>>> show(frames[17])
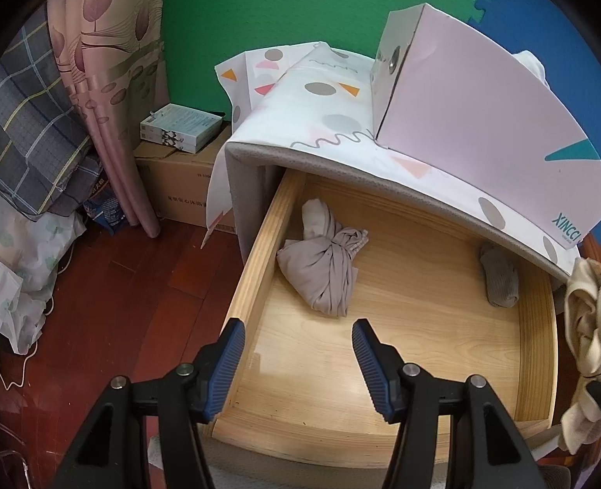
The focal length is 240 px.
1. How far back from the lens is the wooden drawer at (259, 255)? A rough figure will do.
Roughly 18 cm
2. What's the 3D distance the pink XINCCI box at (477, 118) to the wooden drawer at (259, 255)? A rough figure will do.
Roughly 19 cm
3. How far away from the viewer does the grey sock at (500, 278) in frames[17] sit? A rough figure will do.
Roughly 25 cm
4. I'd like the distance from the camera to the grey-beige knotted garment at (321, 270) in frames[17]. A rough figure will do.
Roughly 21 cm
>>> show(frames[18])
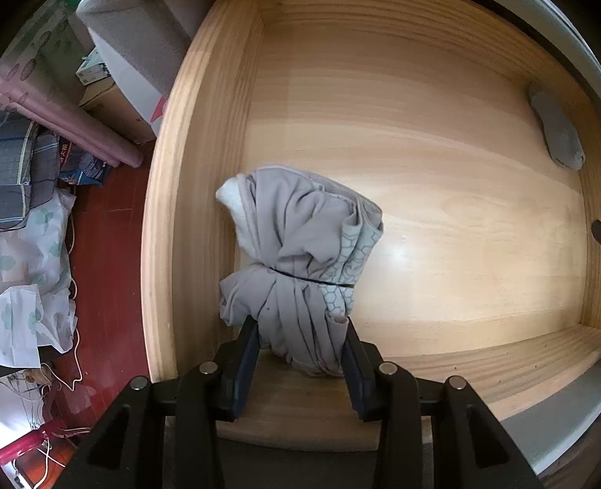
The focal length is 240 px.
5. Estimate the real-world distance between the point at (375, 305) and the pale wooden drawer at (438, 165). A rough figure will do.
Roughly 11 cm
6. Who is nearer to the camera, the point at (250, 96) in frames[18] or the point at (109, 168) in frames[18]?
The point at (250, 96) in frames[18]
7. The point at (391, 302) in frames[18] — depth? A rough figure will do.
Roughly 14 cm
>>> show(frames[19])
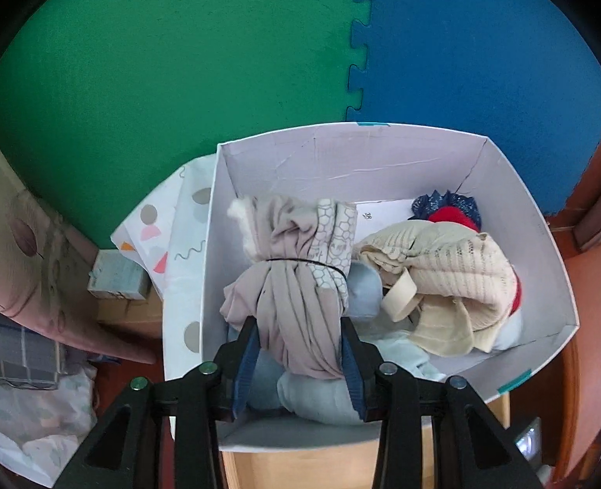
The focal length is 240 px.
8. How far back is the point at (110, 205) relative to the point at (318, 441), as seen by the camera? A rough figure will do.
Roughly 31 cm
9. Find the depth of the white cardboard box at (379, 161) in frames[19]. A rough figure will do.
Roughly 23 cm
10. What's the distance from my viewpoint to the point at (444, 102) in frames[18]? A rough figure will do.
Roughly 14 cm
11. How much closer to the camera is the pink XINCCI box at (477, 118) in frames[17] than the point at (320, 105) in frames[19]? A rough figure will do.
22 cm
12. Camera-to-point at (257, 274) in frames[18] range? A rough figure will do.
Roughly 10 cm
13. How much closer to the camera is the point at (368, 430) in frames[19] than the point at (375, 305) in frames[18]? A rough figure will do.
5 cm
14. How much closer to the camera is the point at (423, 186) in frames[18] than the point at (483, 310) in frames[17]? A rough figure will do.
11 cm
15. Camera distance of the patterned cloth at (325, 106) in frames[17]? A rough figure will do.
Roughly 18 cm
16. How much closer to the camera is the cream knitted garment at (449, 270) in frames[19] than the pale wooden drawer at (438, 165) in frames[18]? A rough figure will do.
3 cm
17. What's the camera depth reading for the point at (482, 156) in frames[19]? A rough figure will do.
Roughly 21 cm
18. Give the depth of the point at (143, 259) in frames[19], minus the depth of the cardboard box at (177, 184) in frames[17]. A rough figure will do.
-18 cm
